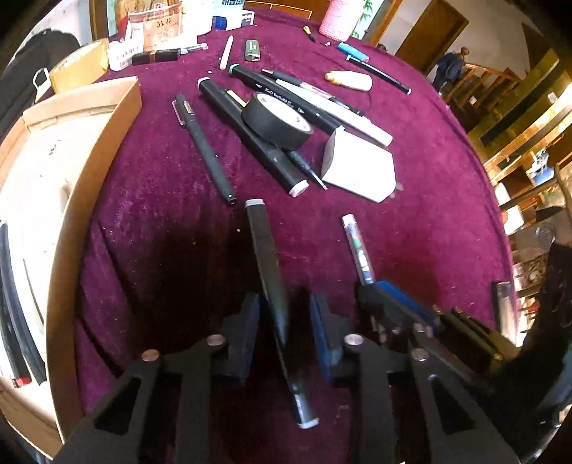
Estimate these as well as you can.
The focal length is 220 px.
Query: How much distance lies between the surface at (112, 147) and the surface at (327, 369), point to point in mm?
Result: roughly 200 millimeters
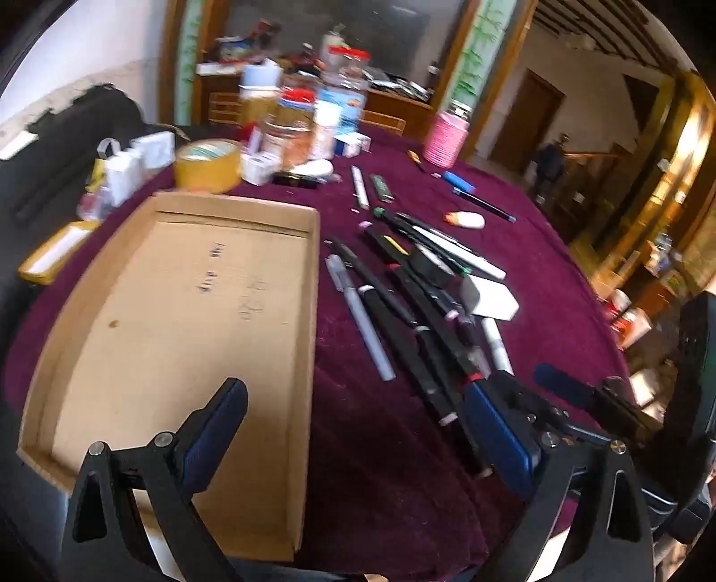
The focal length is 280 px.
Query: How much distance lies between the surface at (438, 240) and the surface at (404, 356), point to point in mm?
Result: roughly 203 millimeters
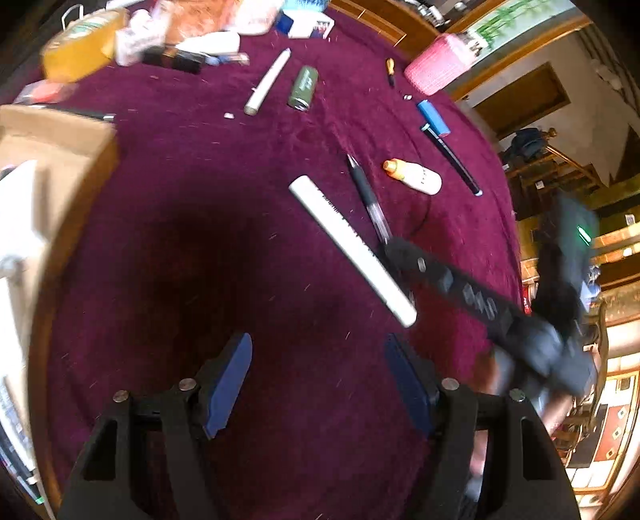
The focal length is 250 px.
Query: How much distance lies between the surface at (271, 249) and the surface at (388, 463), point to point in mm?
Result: roughly 211 millimeters
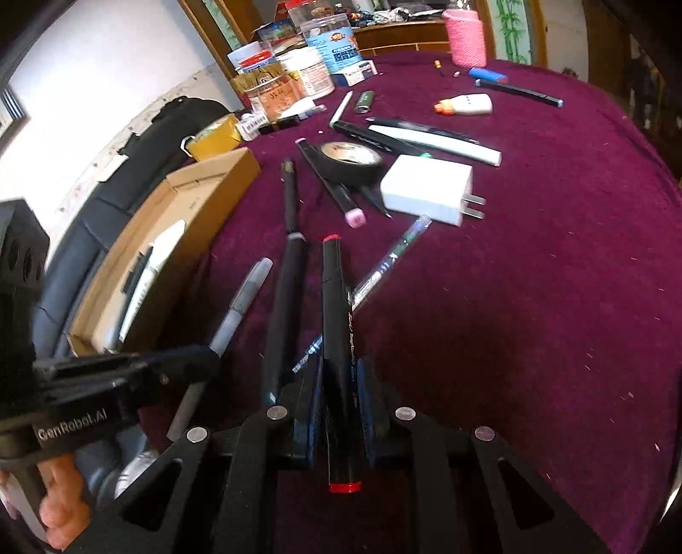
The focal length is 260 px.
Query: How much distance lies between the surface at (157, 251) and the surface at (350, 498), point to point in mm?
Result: roughly 277 millimeters
